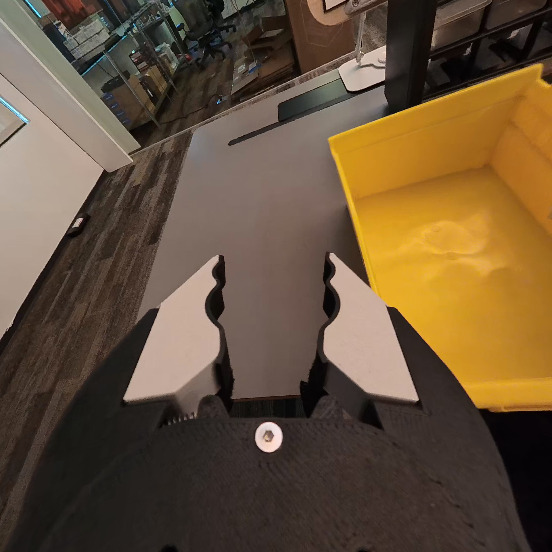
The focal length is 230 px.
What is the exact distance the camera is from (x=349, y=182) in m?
0.33

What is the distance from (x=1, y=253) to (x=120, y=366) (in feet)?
9.26

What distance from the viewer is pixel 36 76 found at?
215.1 centimetres

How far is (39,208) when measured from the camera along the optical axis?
2.18 metres

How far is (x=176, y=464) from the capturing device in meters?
0.05

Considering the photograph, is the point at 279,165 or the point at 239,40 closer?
the point at 279,165

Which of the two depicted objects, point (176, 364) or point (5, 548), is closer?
point (176, 364)

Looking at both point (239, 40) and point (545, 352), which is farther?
point (239, 40)

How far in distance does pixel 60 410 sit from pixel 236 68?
12.468 feet

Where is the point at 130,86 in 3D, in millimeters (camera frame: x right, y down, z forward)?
(-1676, -2191, 2677)

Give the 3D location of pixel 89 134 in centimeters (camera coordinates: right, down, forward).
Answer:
(-208.3, -158.3, 258.3)

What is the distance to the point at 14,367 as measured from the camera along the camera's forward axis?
1.61 metres

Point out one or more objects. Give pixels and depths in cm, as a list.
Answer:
- worktop [254,209]: 43.2 cm

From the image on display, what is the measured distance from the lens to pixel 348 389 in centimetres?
6.5

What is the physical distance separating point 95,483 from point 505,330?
30.3 cm

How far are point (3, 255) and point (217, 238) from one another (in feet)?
8.39

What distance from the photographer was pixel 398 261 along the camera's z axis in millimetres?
286

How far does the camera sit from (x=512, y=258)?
245 mm
